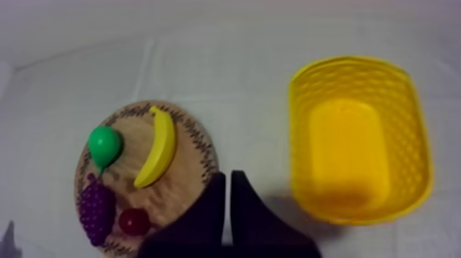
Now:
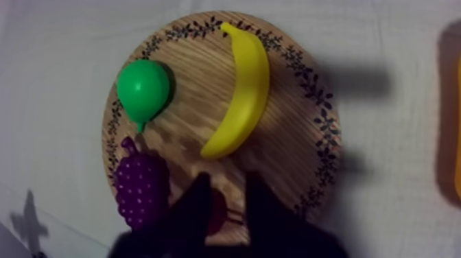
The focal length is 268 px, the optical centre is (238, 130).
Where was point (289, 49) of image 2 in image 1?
[188, 120]
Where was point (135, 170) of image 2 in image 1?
[94, 192]
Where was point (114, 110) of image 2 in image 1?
[85, 159]
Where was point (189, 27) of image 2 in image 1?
[134, 109]
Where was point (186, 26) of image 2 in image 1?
[132, 109]
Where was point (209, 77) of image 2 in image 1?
[143, 140]
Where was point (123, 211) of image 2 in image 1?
[83, 219]
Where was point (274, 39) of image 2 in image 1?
[180, 115]
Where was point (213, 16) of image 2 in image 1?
[148, 103]
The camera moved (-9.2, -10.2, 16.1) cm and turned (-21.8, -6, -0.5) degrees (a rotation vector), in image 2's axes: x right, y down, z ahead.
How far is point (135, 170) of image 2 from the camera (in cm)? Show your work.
In image 1: (94, 192)
Lens distortion: too large to triangulate
Depth by eye ≈ 28.3 cm
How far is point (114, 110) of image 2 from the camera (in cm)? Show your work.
In image 1: (85, 159)
Lens distortion: too large to triangulate
Depth by eye ≈ 33.5 cm
